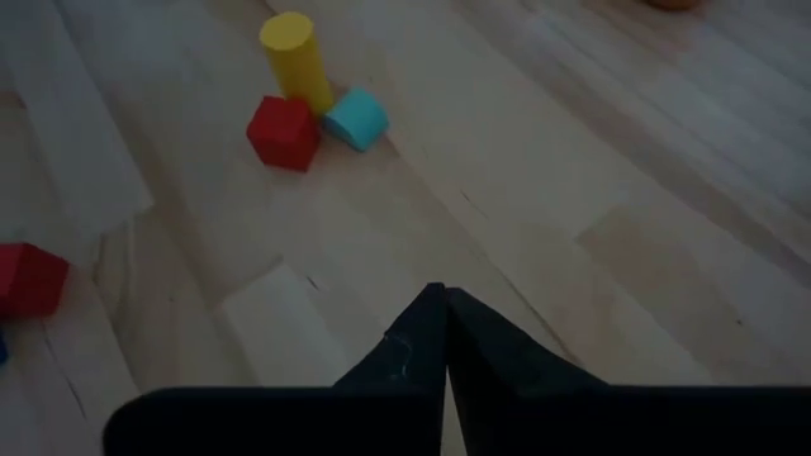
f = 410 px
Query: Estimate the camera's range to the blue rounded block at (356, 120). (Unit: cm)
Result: 25.3
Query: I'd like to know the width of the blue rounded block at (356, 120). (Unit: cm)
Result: 3.3
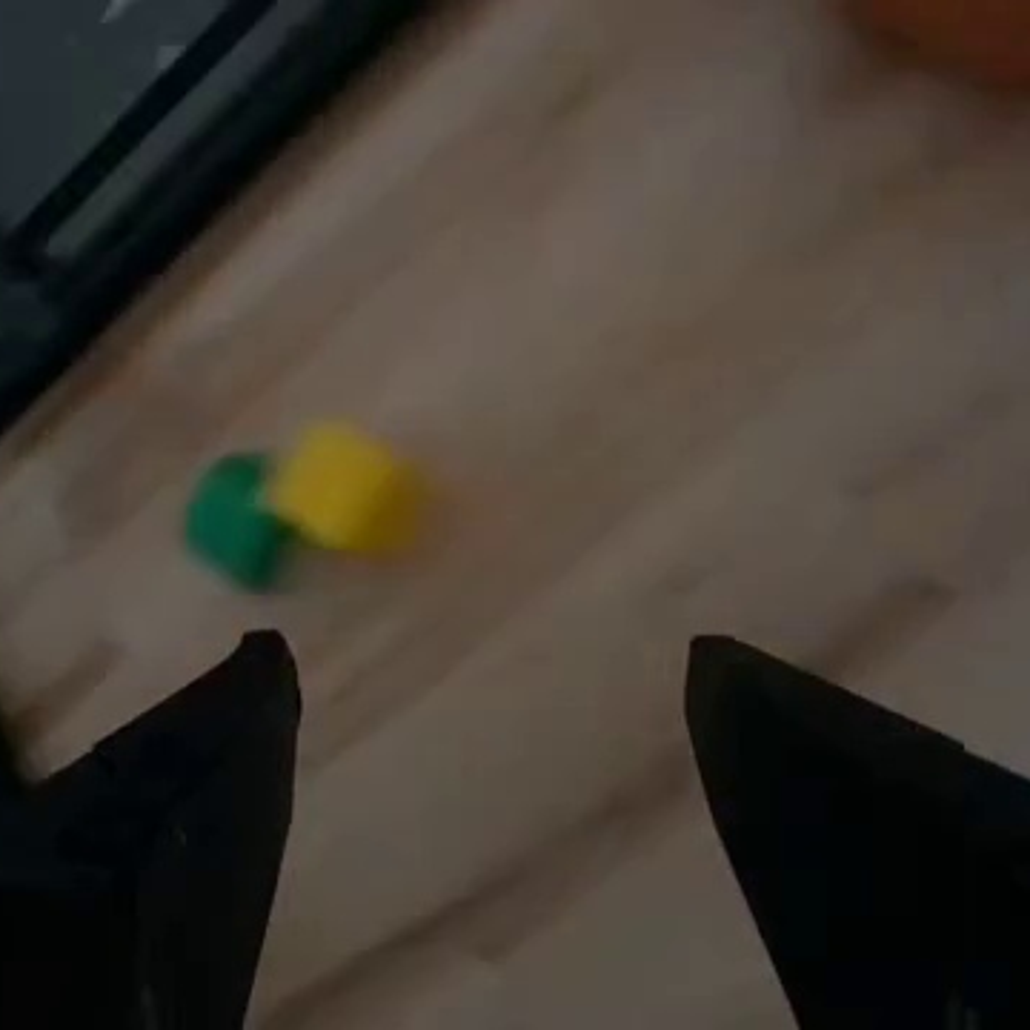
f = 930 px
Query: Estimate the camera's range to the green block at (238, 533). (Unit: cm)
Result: 27.9
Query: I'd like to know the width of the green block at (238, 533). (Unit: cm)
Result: 3.3
